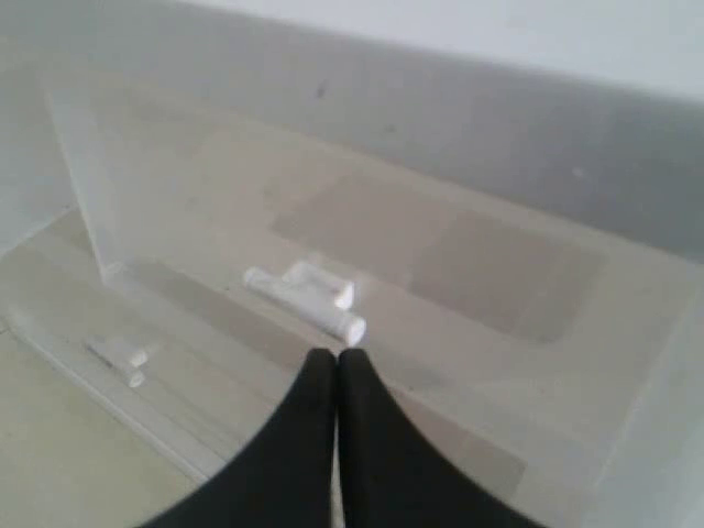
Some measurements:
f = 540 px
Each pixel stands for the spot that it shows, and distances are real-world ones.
**Question:** Now find how far the point at (366, 471) is from the point at (204, 494). Round it. Don't use digits.
**Answer:** Two centimetres.

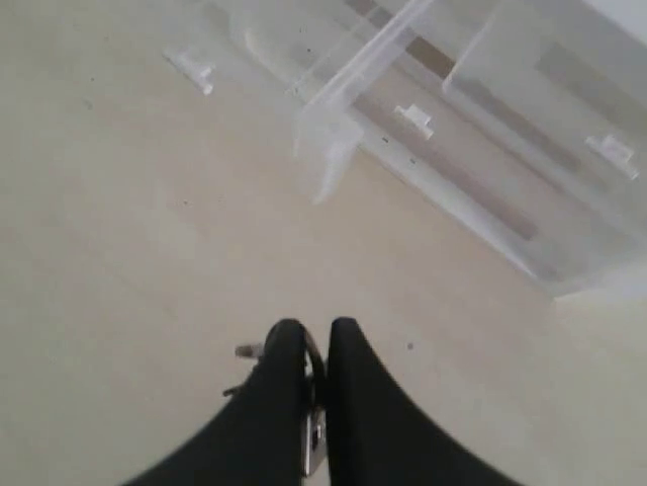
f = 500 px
**Question:** Now find how far the point at (65, 95) is from the point at (101, 130). Round it. Don't use digits.
**Answer:** Four centimetres.

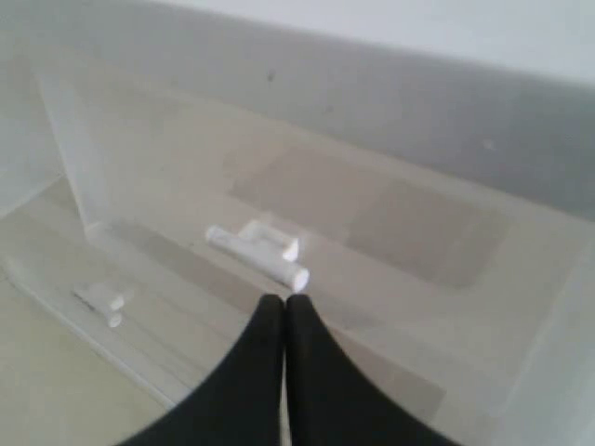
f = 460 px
**Question:** Now find how far the point at (163, 347) is from the point at (350, 389). Round it. Don't use digits.
**Answer:** Twenty-five centimetres.

